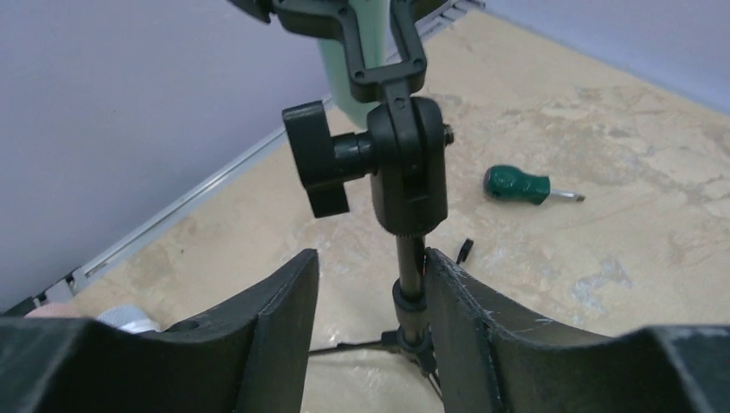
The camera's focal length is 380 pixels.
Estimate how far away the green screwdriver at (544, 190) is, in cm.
37.3
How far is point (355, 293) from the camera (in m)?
0.341
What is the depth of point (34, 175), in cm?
34.5
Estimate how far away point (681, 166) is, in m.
0.376
